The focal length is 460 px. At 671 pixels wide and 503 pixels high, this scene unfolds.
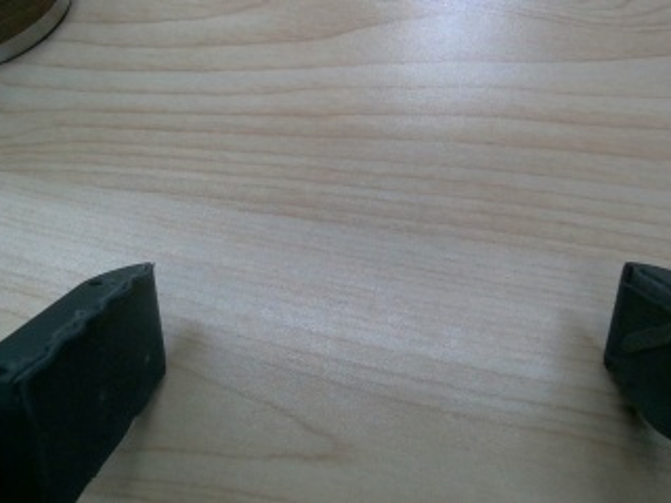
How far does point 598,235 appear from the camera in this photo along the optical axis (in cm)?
10.8

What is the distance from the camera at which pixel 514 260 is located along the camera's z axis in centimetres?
10.6

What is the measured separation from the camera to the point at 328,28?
14.3cm

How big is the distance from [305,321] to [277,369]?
0.039ft

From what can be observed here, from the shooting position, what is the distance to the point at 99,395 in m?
0.068

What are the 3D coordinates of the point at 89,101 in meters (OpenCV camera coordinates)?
(-0.071, -0.043, 0.131)

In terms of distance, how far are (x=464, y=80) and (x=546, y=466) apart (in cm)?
10.2

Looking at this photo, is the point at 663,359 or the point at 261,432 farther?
the point at 261,432

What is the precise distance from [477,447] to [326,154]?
0.078 metres

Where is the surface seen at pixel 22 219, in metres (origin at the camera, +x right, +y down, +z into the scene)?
(-0.078, -0.008, 0.114)

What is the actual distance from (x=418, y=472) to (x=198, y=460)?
1.68 inches

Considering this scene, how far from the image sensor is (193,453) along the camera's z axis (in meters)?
0.090

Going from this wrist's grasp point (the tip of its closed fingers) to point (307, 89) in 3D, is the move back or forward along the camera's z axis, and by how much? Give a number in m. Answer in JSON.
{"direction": "forward", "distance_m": 0.019}

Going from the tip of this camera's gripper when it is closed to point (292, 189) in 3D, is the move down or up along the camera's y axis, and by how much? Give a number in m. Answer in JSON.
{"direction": "up", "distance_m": 0.022}

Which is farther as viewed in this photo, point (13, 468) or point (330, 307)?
point (330, 307)

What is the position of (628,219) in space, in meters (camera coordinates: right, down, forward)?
(0.072, -0.008, 0.110)

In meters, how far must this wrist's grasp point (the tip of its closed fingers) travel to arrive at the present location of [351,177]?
0.027

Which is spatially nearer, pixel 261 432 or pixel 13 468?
pixel 13 468

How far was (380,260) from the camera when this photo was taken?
0.350 feet

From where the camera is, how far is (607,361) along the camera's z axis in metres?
0.093

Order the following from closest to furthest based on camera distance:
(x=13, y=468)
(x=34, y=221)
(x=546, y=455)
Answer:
(x=13, y=468), (x=546, y=455), (x=34, y=221)

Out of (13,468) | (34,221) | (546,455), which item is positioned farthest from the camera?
(34,221)

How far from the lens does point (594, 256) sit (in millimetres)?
106

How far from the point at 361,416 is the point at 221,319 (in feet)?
0.121

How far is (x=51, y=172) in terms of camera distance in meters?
0.120

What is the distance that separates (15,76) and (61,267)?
0.070 m

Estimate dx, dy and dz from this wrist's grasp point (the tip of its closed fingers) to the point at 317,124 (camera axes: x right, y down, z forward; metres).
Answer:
(-0.016, -0.041, 0.013)
